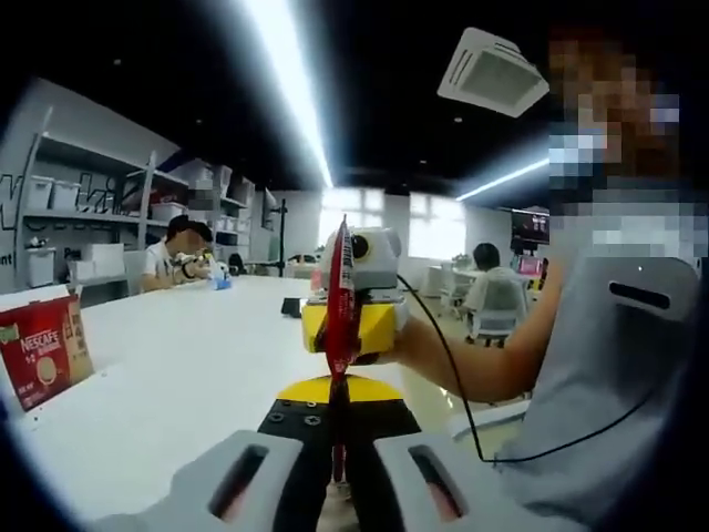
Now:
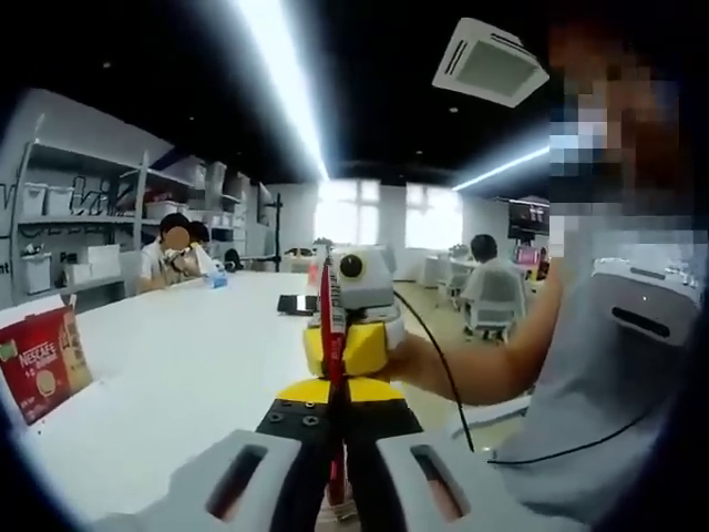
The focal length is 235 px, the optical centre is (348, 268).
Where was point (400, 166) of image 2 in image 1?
[404, 175]
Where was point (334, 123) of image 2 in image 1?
[339, 131]
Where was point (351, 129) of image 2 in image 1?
[357, 137]
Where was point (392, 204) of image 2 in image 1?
[396, 213]
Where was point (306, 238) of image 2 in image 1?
[309, 245]
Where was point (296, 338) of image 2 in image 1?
[297, 340]
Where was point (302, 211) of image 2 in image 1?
[306, 218]
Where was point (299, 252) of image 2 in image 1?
[303, 258]
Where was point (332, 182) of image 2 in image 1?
[337, 190]
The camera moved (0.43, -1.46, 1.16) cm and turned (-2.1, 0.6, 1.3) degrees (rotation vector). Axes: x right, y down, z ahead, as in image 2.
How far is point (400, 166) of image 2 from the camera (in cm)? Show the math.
In image 1: (404, 175)
Lens distortion: too large to triangulate
Depth ≈ 426.7 cm
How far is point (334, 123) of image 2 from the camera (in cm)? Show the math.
In image 1: (339, 131)
Lens distortion: too large to triangulate
Depth ≈ 278.7 cm
